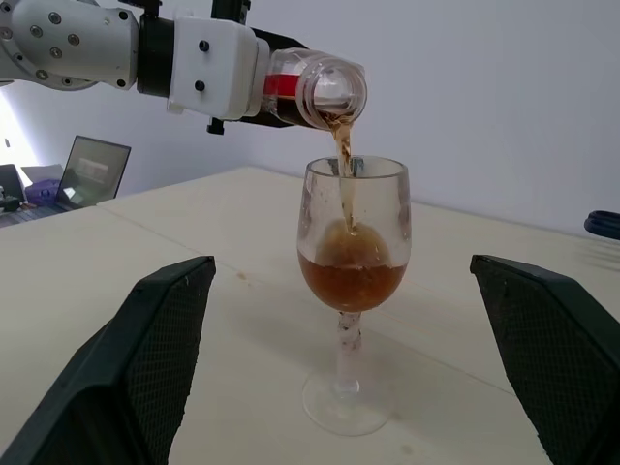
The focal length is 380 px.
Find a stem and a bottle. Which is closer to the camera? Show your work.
Stem: at (350, 333), depth ≈ 26.7 cm
Bottle: at (313, 86), depth ≈ 20.8 cm
Comparison: 20.8 < 26.7
Answer: bottle
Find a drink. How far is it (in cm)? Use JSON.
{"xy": [352, 275], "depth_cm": 21.5}
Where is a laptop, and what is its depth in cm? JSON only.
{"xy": [98, 162], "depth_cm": 105.8}
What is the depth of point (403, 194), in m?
0.216
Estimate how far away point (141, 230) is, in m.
0.604
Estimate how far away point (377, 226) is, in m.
0.211
